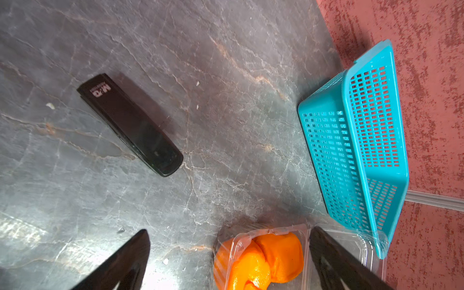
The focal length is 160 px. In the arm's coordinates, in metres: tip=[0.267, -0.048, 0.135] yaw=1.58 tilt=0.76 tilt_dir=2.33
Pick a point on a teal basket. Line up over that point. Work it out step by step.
Teal basket: pixel (350, 115)
Where the gripper would land: (172, 189)
Error right in the picture ~ 0.220 m
Error up in the picture ~ 0.091 m
Picture right, in the arm's axes = (cos(yaw), sin(yaw)) = (cos(1.58), sin(1.58)) = (-0.009, 1.000)
Picture up, in the arm's axes = (-sin(yaw), cos(yaw)) = (-1.000, -0.009)
Move = error right * picture right + error up * picture up = 0.220 * (-0.009, 1.000) + 0.091 * (-1.000, -0.009) = (-0.093, 0.219) m
New position = tip + move = (0.267, -0.048) + (-0.093, 0.219) = (0.174, 0.171) m
Distance to move = sqrt((-0.093)**2 + 0.219**2) = 0.238 m
Already lined up (within 0.02 m)? 0.238 >= 0.02, so no
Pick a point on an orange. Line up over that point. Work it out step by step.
Orange: pixel (281, 248)
Where the gripper would land: (172, 189)
Error right in the picture ~ 0.134 m
Error up in the picture ~ -0.084 m
Picture right, in the arm's axes = (cos(yaw), sin(yaw)) = (cos(1.58), sin(1.58)) = (-0.009, 1.000)
Picture up, in the arm's axes = (-sin(yaw), cos(yaw)) = (-1.000, -0.009)
Move = error right * picture right + error up * picture up = 0.134 * (-0.009, 1.000) + (-0.084) * (-1.000, -0.009) = (0.083, 0.135) m
New position = tip + move = (0.267, -0.048) + (0.083, 0.135) = (0.350, 0.087) m
Distance to move = sqrt(0.083**2 + 0.135**2) = 0.158 m
Already lined up (within 0.02 m)? 0.158 >= 0.02, so no
